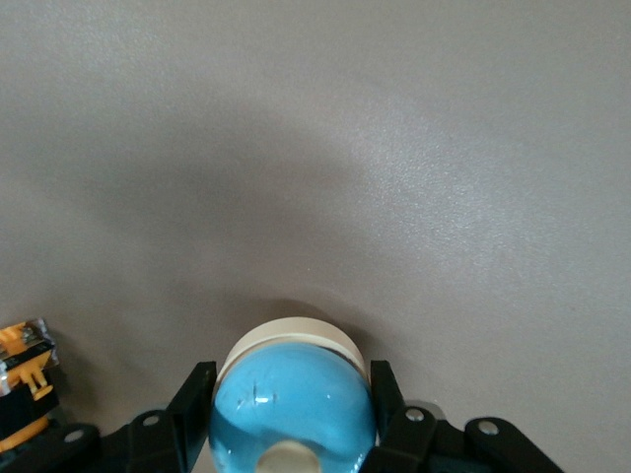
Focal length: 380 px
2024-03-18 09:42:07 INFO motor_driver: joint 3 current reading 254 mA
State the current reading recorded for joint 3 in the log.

The current reading for joint 3 was 254 mA.

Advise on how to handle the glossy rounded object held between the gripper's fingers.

Grip it firmly but gently

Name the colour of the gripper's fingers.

Black

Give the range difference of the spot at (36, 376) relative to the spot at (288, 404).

38 mm

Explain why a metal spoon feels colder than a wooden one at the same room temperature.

Metal conducts heat away from your hand faster than wood does.

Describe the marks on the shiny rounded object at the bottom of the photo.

It has a few small dark scuffs or scratches near its upper left.

